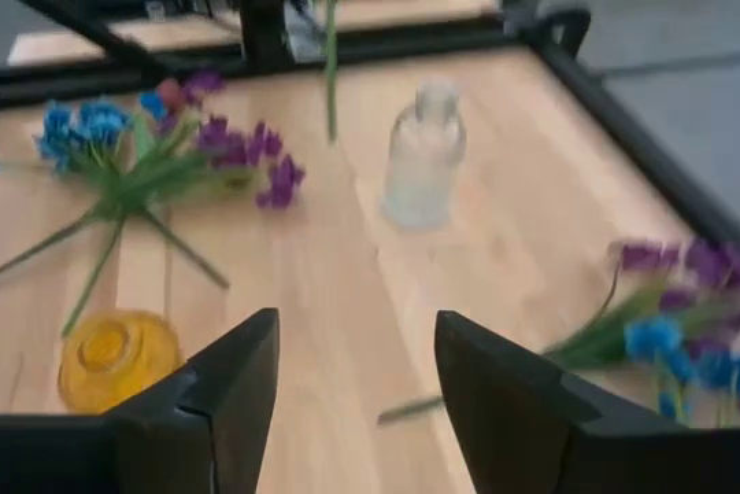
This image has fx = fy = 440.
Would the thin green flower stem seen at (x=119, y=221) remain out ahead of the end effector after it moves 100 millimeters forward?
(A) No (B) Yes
(B) Yes
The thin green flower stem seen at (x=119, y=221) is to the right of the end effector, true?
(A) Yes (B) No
(B) No
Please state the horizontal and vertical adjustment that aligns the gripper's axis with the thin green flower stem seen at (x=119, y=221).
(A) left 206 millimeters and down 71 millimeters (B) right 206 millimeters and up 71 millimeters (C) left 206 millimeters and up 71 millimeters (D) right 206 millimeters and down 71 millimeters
(A) left 206 millimeters and down 71 millimeters
